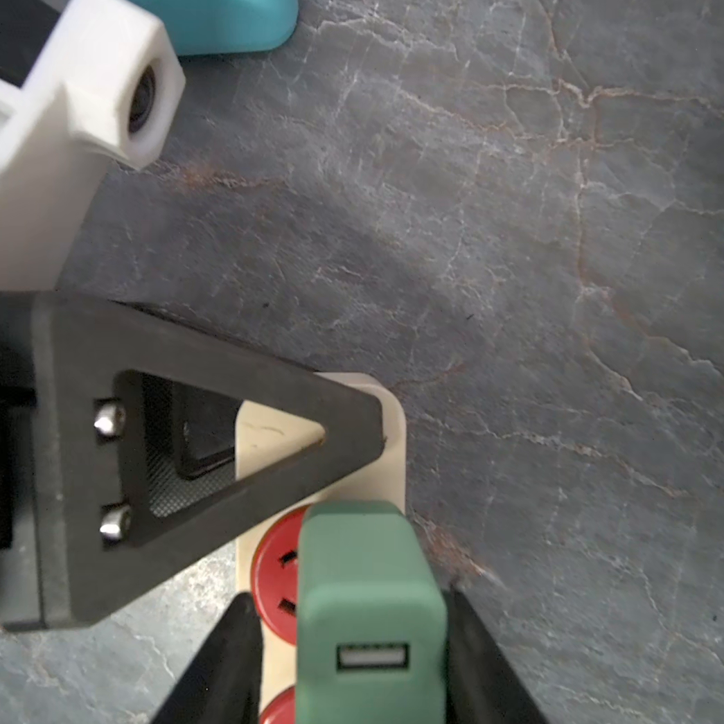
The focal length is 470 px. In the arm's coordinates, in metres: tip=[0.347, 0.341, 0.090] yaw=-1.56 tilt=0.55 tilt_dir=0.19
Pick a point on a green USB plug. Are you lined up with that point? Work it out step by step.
Green USB plug: pixel (366, 603)
Spot straight below the gripper: (344, 626)
Gap right in the picture ≈ 0.005 m
Gap up in the picture ≈ 0.010 m
Picture right, in the arm's axes = (cos(yaw), sin(yaw)) = (cos(-1.56), sin(-1.56)) = (0.011, -1.000)
Picture up, in the arm's axes = (-sin(yaw), cos(yaw)) = (1.000, 0.011)
Move = gap right · picture right + gap up · picture up = 0.005 · (0.011, -1.000) + 0.010 · (1.000, 0.011) = (0.010, -0.005) m
Target = tip + move = (0.347, 0.341) + (0.010, -0.005) = (0.357, 0.336) m
Distance to move = √(0.010² + (-0.005)²) = 0.011 m
Lined up (within 0.02 m)? 0.011 < 0.02, so yes
